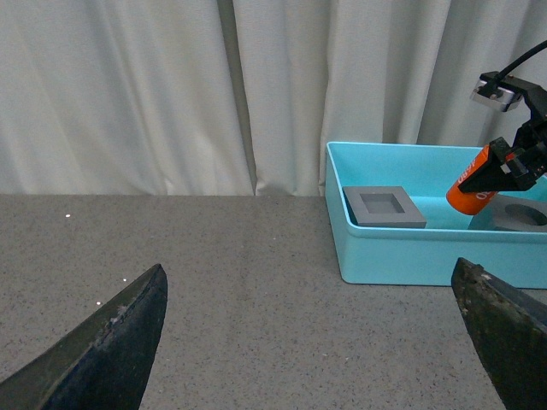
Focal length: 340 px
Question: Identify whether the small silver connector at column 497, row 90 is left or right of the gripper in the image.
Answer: Right

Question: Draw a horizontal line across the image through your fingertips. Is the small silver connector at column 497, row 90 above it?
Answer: Yes

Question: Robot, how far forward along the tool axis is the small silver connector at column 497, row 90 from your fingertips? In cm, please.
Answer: About 30.1cm

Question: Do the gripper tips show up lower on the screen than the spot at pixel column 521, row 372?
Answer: No

